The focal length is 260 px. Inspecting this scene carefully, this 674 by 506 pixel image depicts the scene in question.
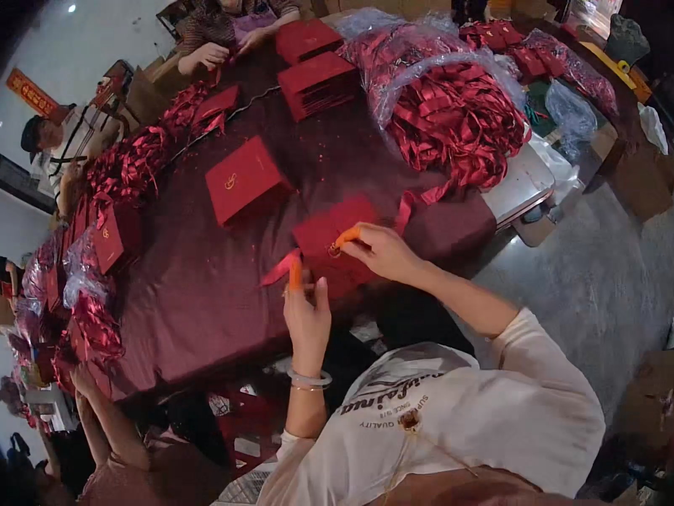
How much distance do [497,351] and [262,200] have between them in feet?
1.632

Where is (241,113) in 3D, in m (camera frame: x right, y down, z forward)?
(-0.257, -0.370, 0.584)

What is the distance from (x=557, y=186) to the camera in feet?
1.867

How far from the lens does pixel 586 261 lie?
38.30 inches

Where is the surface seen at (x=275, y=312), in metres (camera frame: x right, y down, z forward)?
(-0.105, 0.101, 0.423)

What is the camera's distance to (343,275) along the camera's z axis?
1.344 feet

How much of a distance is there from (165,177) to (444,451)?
2.634 feet

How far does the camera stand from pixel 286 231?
454mm

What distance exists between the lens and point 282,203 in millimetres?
476

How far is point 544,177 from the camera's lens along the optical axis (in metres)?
0.390

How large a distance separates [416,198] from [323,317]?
0.255 metres

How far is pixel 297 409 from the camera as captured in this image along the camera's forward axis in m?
0.336

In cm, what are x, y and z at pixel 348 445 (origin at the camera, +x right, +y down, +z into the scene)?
(1.0, 20.9, 22.5)

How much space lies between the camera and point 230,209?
44.4 cm

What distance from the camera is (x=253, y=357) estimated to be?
4.399 feet
